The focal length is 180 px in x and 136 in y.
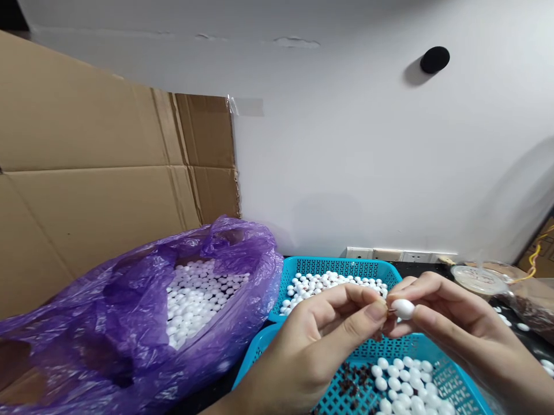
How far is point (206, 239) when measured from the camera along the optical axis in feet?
1.516

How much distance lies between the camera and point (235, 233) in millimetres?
542

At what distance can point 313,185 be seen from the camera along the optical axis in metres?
0.507

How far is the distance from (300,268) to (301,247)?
10.1cm

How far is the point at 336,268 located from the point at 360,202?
24.7 centimetres

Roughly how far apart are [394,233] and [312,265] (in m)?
0.276

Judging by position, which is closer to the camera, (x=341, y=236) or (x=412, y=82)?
(x=412, y=82)

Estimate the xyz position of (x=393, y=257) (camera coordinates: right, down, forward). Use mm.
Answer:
(364, 210, 516)

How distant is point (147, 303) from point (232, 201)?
0.311 m

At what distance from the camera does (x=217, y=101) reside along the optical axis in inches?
17.45

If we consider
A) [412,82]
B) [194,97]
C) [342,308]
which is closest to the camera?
[342,308]

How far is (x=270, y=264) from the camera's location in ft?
1.091

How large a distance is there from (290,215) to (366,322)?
0.463m

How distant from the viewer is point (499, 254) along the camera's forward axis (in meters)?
0.422

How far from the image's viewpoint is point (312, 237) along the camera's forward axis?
0.564 metres

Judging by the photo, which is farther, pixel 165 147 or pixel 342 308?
pixel 165 147

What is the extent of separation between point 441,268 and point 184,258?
73.5cm

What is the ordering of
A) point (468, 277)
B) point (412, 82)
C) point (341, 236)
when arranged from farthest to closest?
1. point (341, 236)
2. point (412, 82)
3. point (468, 277)

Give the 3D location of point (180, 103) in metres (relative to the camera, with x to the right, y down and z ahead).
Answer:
(-0.202, -0.301, 0.465)

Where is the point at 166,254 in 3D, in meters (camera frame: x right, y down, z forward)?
(-0.213, 0.125, 0.439)

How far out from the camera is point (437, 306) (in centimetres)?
12.9

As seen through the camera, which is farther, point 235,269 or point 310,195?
point 310,195

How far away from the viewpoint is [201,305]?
413 mm
